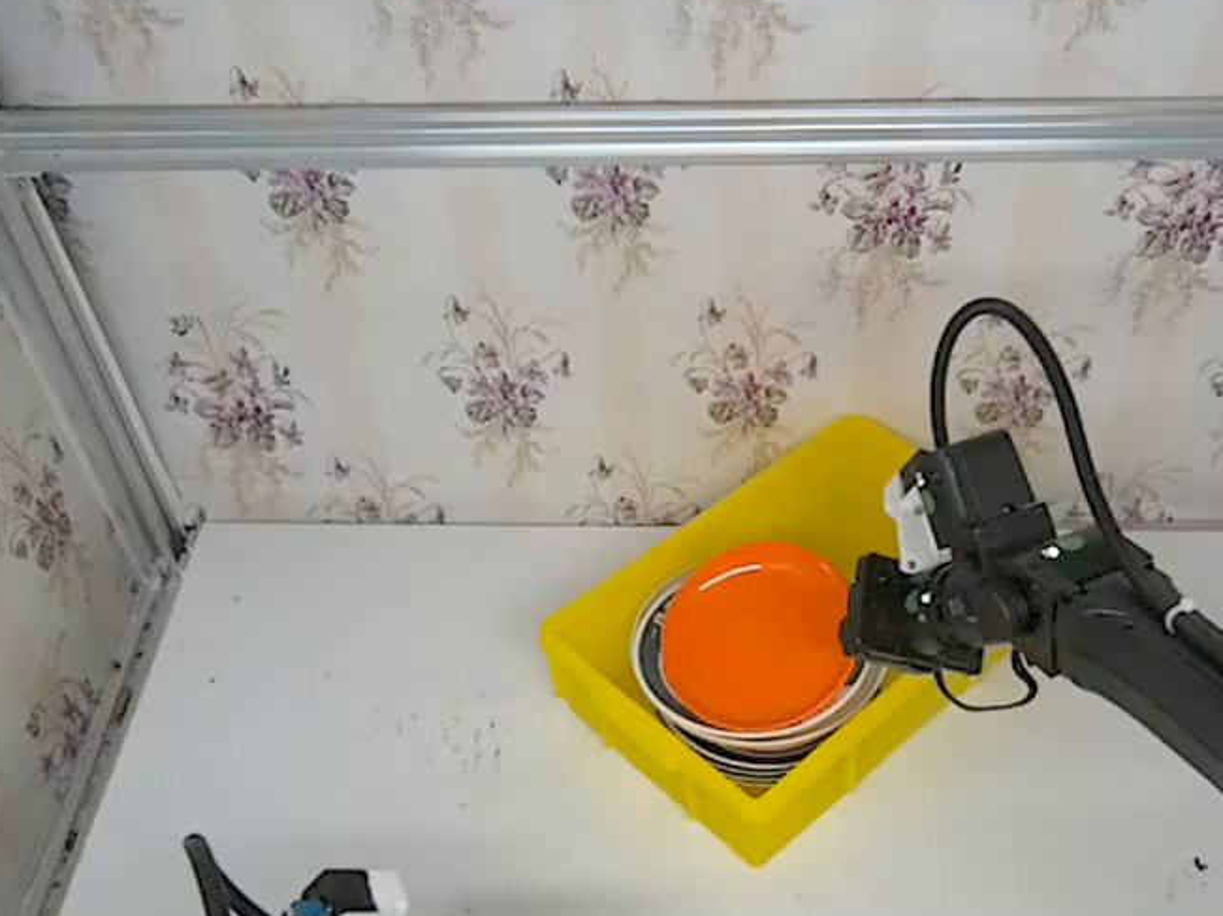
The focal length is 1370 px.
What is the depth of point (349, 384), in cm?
119.1
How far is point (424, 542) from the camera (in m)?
1.259
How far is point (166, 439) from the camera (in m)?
1.204
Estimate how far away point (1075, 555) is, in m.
0.756
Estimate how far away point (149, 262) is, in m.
1.120
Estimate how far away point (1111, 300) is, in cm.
114.4
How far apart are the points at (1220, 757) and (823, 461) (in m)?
0.625
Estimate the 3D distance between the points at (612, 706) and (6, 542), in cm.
48.1
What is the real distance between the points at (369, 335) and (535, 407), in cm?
14.8
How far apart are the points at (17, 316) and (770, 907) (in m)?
0.725
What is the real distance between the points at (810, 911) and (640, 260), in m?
0.538
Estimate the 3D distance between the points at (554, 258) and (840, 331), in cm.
24.2
